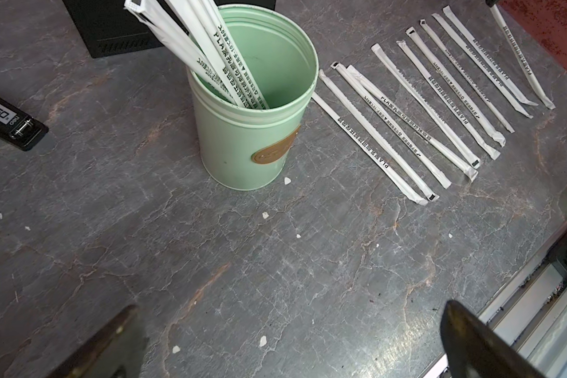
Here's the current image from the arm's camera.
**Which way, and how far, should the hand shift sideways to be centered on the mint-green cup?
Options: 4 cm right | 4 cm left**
4 cm left

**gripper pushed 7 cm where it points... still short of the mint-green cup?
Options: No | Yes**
Yes

